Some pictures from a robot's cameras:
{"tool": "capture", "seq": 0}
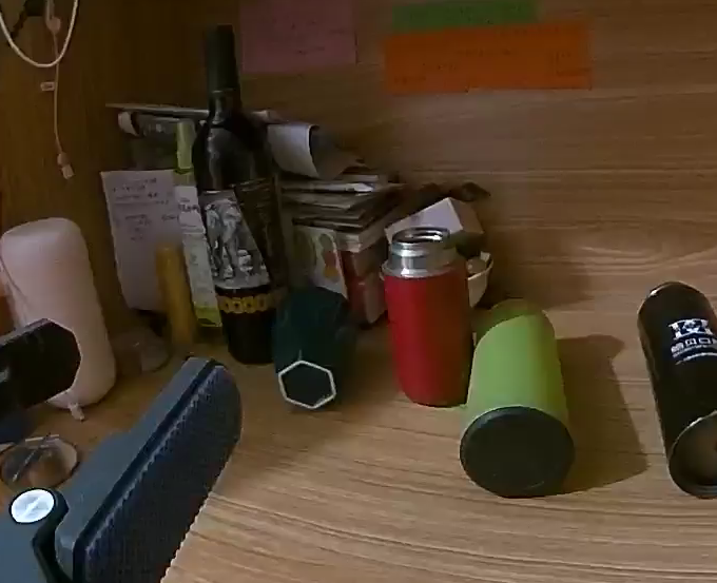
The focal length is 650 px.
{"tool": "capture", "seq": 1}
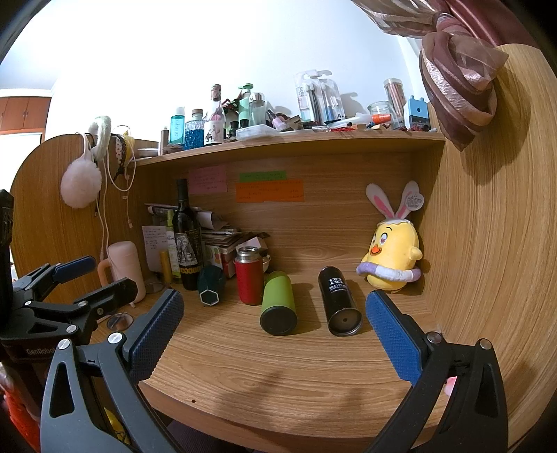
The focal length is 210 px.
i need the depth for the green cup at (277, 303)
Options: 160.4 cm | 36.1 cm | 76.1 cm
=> 36.1 cm
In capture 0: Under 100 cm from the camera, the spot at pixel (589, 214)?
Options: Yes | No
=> Yes
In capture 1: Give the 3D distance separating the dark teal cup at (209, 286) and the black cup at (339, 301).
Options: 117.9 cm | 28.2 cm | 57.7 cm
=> 28.2 cm
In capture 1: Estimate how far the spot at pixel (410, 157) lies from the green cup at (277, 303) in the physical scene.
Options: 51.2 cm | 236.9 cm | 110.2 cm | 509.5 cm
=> 51.2 cm
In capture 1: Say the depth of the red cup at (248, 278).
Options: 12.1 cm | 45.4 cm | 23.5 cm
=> 45.4 cm
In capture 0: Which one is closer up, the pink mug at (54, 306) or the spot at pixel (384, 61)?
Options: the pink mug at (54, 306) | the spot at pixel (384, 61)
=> the pink mug at (54, 306)
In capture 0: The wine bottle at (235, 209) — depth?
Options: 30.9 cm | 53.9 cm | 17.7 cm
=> 53.9 cm
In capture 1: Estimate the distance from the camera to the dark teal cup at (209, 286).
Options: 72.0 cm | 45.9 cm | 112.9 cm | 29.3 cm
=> 45.9 cm
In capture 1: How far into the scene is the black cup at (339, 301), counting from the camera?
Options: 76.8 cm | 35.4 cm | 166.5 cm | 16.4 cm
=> 35.4 cm
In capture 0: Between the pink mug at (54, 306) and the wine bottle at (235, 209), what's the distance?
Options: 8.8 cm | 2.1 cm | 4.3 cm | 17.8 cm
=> 17.8 cm
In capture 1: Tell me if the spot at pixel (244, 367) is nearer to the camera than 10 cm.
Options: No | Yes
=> No
